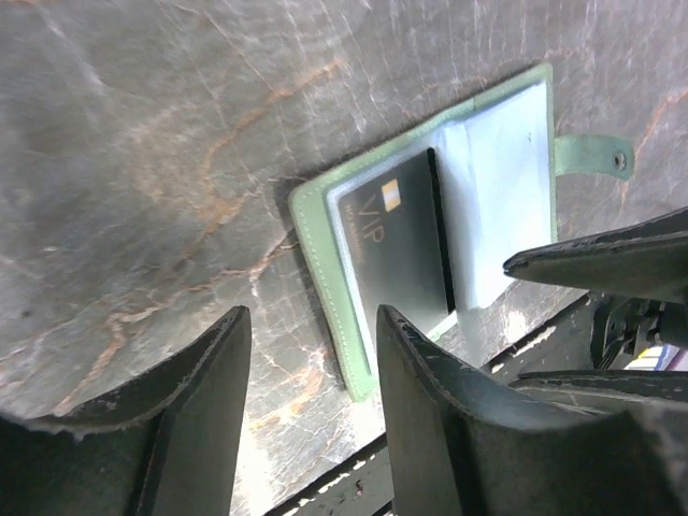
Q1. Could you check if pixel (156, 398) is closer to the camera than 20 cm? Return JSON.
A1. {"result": true}

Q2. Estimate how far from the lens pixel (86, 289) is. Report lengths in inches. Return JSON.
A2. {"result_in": 5.2}

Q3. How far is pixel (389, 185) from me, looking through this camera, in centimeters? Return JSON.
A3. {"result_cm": 18.7}

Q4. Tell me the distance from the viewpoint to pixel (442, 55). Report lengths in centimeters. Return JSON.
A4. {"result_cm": 19.3}

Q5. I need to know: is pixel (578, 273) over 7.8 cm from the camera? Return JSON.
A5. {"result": true}

